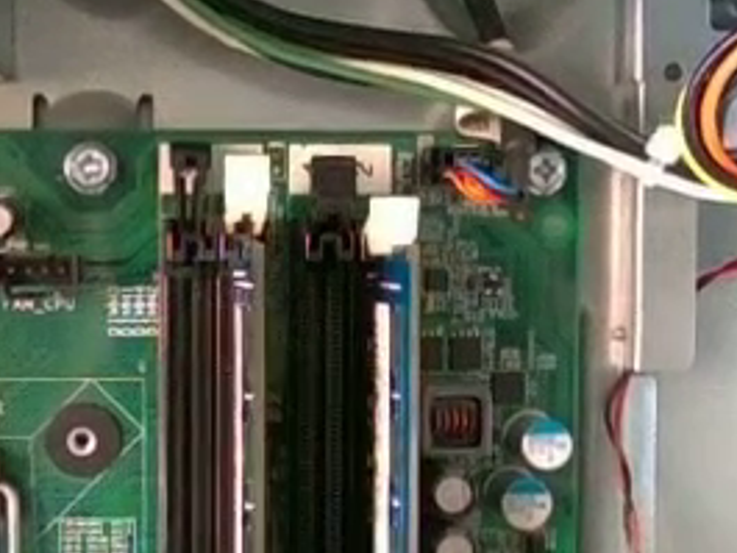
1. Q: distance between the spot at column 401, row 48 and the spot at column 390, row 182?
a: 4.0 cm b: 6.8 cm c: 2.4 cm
c
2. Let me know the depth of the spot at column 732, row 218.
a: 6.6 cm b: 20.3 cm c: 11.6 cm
b
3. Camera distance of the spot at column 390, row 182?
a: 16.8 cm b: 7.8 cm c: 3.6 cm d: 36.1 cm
a
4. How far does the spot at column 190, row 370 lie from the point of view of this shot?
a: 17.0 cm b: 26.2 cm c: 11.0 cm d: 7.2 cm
a
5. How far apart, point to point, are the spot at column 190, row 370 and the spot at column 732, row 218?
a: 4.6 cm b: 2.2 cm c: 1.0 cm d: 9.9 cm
d
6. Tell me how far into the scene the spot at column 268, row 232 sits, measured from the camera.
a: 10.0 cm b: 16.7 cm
b
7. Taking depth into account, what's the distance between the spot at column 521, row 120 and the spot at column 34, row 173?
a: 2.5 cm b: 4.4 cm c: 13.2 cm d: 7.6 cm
d
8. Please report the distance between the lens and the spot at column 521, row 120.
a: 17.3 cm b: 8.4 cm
a
